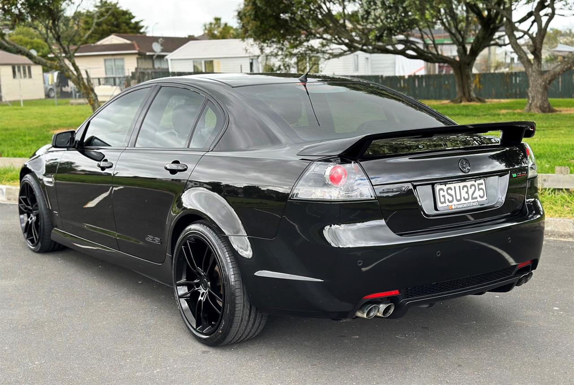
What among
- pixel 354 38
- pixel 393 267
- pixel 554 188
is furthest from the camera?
pixel 354 38

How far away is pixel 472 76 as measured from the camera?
125 ft

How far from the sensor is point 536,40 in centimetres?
2444

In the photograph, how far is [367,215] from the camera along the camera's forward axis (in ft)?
11.1

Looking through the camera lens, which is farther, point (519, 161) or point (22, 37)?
point (22, 37)

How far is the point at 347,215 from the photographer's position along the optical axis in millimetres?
3350

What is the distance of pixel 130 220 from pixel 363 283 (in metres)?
1.98

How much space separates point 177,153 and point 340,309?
1565 millimetres

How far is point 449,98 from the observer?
4019 centimetres

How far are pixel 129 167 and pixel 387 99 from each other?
1.83 metres

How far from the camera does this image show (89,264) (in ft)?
20.0

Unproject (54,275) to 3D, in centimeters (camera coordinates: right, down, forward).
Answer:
(-196, 70, 577)

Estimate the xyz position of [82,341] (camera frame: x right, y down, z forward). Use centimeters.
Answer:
(-125, 91, 420)

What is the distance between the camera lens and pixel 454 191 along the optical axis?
3562 millimetres

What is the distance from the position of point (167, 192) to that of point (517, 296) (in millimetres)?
2606

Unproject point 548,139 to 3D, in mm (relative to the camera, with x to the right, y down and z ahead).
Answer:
(5350, -1079, 14039)

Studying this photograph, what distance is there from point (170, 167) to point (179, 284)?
73 cm

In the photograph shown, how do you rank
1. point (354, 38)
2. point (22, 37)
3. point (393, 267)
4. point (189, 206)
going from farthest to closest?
1. point (22, 37)
2. point (354, 38)
3. point (189, 206)
4. point (393, 267)

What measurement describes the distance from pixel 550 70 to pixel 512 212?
2274cm

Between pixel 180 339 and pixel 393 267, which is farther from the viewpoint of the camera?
pixel 180 339

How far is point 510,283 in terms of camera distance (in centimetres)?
387

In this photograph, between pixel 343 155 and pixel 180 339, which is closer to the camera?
pixel 343 155

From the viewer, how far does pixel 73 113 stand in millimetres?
31250
